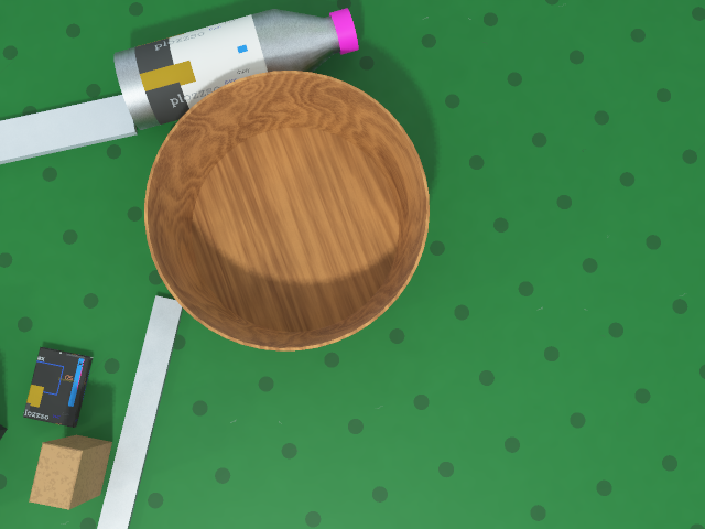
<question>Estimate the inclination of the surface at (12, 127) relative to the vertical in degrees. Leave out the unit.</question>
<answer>90</answer>
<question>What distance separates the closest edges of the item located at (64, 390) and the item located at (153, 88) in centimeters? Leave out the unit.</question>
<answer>16.5</answer>
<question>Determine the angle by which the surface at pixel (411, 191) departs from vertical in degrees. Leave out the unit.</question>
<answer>11</answer>
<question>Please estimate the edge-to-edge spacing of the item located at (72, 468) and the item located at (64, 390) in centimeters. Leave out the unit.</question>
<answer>0.6</answer>
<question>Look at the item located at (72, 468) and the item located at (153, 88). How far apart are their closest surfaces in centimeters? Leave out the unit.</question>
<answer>21.9</answer>
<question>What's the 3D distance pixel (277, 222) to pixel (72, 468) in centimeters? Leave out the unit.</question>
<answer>21.6</answer>
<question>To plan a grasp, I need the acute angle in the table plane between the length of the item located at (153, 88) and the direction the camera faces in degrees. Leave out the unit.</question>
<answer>75</answer>
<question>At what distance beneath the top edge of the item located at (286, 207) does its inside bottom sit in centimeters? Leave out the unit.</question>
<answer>7.5</answer>
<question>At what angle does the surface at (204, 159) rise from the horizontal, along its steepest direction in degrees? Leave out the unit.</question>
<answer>78</answer>
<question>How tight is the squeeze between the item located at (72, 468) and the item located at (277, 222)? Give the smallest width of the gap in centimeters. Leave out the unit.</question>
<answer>10.9</answer>
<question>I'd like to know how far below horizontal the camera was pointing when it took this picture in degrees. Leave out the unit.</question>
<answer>83</answer>
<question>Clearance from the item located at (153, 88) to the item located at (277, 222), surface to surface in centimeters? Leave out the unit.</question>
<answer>1.2</answer>
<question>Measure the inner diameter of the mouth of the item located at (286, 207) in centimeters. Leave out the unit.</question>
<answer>17.8</answer>
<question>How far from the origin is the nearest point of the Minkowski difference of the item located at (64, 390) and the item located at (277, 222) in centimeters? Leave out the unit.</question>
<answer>9.1</answer>
